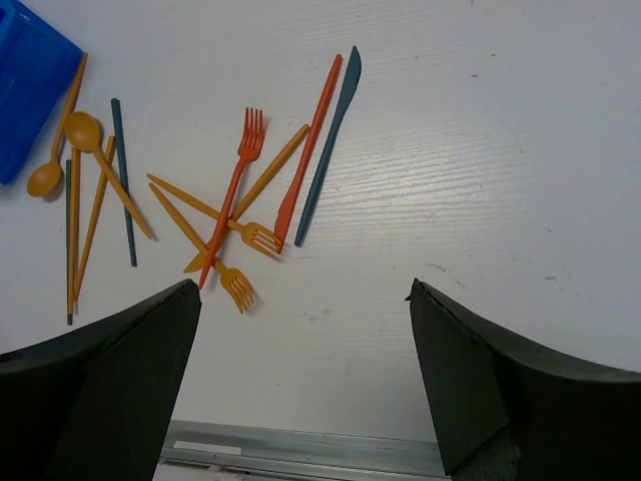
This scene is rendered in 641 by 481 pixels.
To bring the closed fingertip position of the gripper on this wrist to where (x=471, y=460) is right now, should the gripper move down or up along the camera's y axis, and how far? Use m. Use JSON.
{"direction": "down", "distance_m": 0.033}

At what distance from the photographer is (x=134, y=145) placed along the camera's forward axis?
42.2 cm

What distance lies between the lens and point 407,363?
1.071 ft

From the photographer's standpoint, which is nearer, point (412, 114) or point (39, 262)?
point (412, 114)

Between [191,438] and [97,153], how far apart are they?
0.317 m

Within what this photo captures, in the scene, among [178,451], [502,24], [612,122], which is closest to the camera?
[612,122]

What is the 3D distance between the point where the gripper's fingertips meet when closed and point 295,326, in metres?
0.215

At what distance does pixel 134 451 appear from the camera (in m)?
0.098

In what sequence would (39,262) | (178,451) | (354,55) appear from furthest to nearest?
1. (39,262)
2. (178,451)
3. (354,55)

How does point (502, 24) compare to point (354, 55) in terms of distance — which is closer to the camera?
point (502, 24)

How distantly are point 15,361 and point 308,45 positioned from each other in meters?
0.365

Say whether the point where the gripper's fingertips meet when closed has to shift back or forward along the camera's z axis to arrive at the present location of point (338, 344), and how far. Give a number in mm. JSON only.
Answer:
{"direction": "forward", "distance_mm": 195}

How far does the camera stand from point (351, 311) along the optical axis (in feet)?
1.122

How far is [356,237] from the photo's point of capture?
1.128 ft

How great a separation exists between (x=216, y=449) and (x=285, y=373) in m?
0.109

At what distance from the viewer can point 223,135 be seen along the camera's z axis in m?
0.389

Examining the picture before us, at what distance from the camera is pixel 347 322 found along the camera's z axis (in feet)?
1.125

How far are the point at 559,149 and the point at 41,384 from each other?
1.124 feet

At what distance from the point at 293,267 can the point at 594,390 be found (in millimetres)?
316

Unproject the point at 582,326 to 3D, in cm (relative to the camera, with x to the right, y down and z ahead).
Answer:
(19.5, 5.9, 28.9)

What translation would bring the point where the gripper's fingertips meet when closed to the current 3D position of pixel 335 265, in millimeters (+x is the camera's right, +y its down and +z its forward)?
(19, 0, 199)

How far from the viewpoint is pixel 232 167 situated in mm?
384

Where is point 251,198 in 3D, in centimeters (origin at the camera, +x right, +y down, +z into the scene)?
(-6.5, -4.5, 37.3)

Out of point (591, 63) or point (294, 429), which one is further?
point (294, 429)

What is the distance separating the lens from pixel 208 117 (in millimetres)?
396

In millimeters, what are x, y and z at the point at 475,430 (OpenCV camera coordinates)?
(35, 41, 88)

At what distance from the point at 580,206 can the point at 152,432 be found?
0.316 meters
